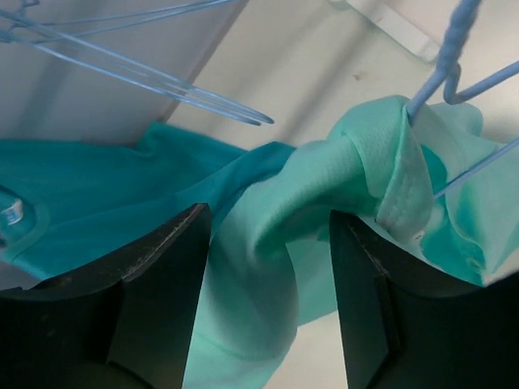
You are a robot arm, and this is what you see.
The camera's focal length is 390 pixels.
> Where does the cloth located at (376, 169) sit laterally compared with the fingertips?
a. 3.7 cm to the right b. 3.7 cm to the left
a. 3.7 cm to the right
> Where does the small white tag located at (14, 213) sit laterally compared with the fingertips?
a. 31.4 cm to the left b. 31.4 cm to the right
a. 31.4 cm to the left
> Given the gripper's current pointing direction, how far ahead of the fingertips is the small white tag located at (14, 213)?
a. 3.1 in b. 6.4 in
b. 6.4 in
